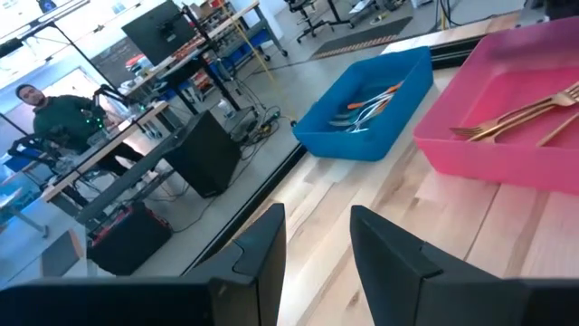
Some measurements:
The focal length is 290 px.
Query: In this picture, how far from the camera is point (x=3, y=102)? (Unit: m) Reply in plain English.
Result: From the viewpoint of this photo, point (x=3, y=102) is 2.75 m away.
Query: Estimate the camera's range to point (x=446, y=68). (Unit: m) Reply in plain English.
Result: Point (x=446, y=68) appears at a camera distance of 0.58 m.
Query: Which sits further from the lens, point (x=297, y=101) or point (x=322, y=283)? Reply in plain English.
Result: Seen from the camera, of point (x=322, y=283) and point (x=297, y=101) the further one is point (x=297, y=101).
